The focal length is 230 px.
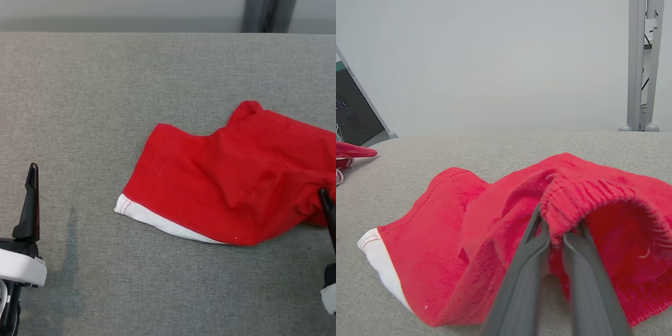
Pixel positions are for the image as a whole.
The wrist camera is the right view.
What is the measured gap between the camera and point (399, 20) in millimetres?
754

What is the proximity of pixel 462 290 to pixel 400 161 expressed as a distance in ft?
1.206

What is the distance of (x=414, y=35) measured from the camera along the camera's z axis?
0.760m

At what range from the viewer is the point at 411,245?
250mm

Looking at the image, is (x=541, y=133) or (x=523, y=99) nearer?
(x=541, y=133)

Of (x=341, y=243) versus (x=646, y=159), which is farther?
(x=341, y=243)

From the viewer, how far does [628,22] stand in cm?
48.1

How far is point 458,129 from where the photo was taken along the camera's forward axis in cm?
90.8

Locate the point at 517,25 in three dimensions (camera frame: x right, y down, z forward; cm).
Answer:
(3.5, -35.6, 60.4)

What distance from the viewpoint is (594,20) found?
0.511 meters

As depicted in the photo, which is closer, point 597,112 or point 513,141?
point 513,141

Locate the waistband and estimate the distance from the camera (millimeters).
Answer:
[600, 192], 83 millimeters

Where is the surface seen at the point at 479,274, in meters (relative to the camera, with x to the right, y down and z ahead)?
(-0.015, 0.067, 0.145)

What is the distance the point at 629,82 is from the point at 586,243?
1.984 ft

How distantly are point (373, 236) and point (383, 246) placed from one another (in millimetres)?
26

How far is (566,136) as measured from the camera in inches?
14.99

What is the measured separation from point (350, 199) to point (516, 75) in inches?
19.65

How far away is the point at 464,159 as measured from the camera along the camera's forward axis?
397 mm
